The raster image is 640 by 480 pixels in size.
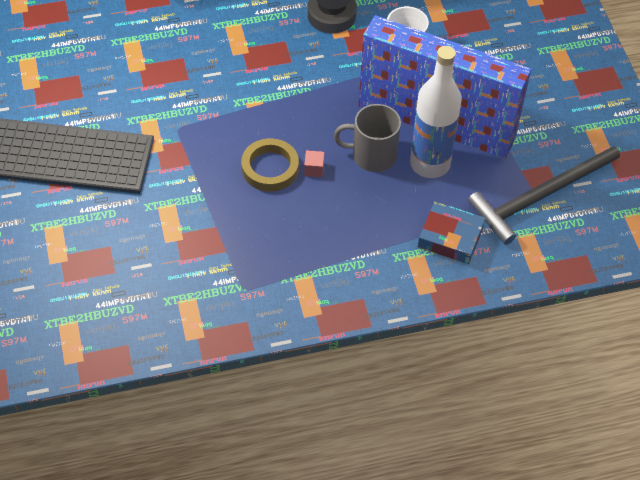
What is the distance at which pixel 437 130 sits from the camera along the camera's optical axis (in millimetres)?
2317

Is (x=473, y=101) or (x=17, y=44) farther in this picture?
(x=17, y=44)

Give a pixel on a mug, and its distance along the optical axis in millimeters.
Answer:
(373, 127), 2456 millimeters

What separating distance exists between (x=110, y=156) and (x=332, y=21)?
52.8 centimetres

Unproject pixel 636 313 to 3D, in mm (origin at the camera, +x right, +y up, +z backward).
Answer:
(723, -168, -3000)

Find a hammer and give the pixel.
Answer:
(536, 194)

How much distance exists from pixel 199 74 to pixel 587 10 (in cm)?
80.4

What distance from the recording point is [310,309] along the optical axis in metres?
2.268

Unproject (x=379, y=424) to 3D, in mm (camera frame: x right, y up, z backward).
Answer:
(128, -398, -2830)

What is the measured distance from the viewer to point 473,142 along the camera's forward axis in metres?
2.462

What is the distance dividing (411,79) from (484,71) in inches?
5.83

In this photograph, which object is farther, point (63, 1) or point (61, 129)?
point (63, 1)

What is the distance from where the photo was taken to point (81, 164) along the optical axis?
241.3 centimetres

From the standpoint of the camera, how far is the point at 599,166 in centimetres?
243.5

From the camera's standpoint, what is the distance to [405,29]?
2369 mm

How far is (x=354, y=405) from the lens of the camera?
285.4 cm

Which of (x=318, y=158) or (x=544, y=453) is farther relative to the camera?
(x=544, y=453)

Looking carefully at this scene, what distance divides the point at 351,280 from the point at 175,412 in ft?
2.343

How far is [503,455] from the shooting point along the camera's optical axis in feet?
9.170
